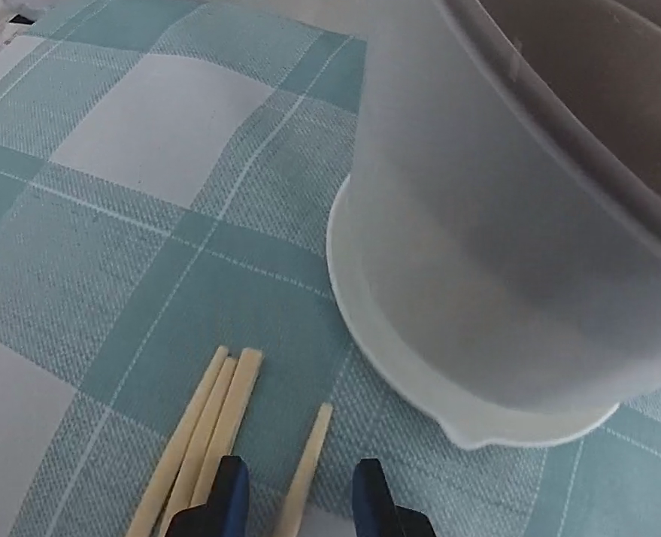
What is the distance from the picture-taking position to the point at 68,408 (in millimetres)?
119

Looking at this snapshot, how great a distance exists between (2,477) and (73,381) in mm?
40

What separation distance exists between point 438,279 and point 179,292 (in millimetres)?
89

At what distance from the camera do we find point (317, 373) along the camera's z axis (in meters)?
0.133

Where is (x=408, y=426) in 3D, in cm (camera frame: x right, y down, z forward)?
(2.3, 4.5, 12.7)

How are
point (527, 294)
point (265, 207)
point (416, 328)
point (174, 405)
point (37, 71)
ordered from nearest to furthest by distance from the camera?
point (527, 294), point (416, 328), point (174, 405), point (265, 207), point (37, 71)

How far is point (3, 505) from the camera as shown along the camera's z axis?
0.329ft

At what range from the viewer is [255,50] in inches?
7.99

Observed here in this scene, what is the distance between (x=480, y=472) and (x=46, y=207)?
176 millimetres

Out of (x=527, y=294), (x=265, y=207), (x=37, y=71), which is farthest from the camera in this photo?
(x=37, y=71)

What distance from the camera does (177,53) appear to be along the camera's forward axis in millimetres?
198

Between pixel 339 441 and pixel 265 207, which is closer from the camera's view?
pixel 339 441

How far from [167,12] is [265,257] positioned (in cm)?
16.8

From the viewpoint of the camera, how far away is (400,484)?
0.387ft

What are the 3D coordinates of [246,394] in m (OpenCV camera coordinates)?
(-0.024, 0.035, 0.125)

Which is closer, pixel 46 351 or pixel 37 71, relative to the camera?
pixel 46 351

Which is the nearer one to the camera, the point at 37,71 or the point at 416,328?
the point at 416,328

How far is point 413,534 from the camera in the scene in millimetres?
84

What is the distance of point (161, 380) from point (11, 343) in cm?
5.7

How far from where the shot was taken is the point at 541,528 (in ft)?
0.378

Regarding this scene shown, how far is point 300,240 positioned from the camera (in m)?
0.154

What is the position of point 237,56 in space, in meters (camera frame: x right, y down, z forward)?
(-0.041, -0.102, 0.199)
